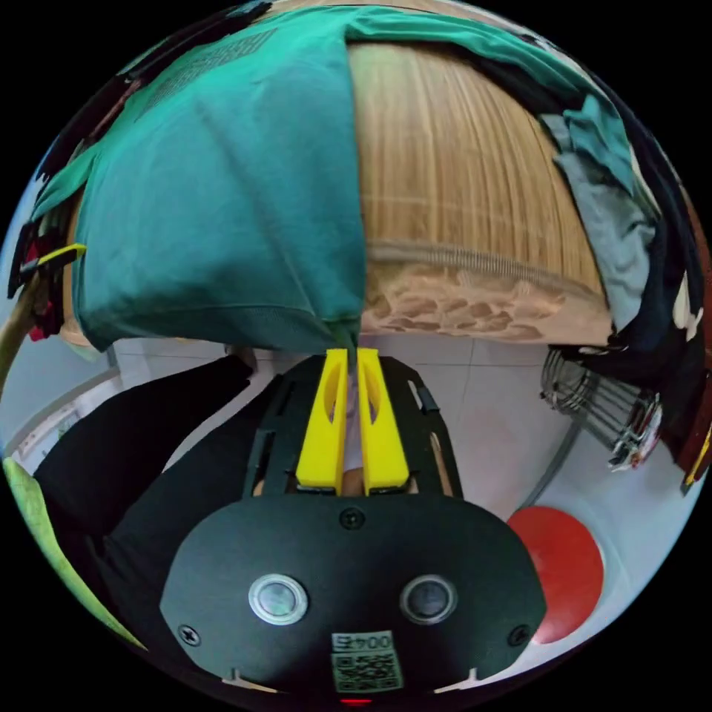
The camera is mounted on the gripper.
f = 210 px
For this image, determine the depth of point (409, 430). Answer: Looks like 7.4 cm.
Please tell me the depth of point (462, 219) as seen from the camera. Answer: Approximately 11.7 cm.
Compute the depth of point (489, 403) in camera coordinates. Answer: It's about 77.9 cm away.
